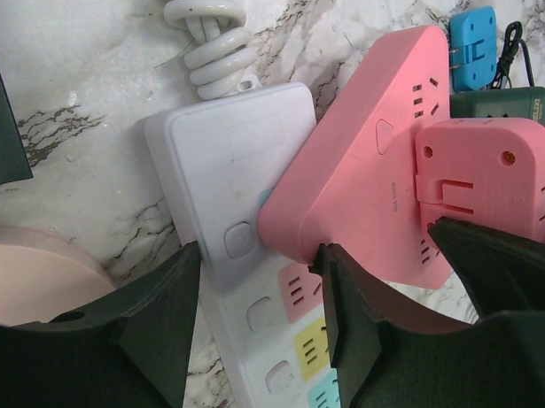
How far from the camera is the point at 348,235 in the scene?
15.6cm

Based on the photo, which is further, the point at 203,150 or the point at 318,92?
the point at 318,92

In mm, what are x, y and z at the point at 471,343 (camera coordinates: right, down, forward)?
(25, 18, 43)

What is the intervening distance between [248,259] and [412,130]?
10.2 centimetres

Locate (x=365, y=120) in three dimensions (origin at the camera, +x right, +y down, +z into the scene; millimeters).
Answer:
(41, -36, 151)

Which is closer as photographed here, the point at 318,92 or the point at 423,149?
the point at 423,149

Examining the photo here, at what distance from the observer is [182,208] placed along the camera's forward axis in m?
0.145

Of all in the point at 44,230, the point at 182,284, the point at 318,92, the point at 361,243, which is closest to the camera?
the point at 182,284

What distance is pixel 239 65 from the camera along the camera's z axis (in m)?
0.147

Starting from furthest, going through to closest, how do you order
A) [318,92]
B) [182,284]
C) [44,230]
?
1. [318,92]
2. [44,230]
3. [182,284]

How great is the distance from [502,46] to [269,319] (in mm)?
373

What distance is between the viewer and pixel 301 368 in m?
0.195

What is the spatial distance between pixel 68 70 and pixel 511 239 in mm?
187

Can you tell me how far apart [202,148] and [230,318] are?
0.078m

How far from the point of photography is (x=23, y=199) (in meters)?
0.132

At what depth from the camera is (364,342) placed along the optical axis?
8.1 cm

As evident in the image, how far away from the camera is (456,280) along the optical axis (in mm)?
372

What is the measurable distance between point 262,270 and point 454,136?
0.105 meters

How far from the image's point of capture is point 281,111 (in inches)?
6.27

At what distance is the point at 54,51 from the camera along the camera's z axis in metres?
0.131

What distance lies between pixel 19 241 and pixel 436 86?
0.194 metres

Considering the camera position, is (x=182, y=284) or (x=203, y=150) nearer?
(x=182, y=284)

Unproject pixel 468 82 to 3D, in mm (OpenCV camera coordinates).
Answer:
(169, -105, 295)
